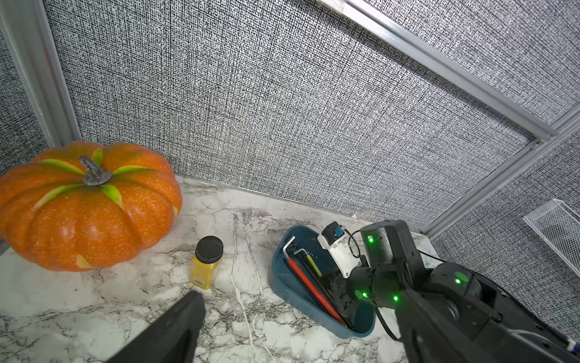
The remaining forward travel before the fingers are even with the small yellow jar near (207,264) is 18 centimeters.
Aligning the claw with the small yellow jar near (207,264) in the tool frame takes 15 centimeters to the left and 17 centimeters down.
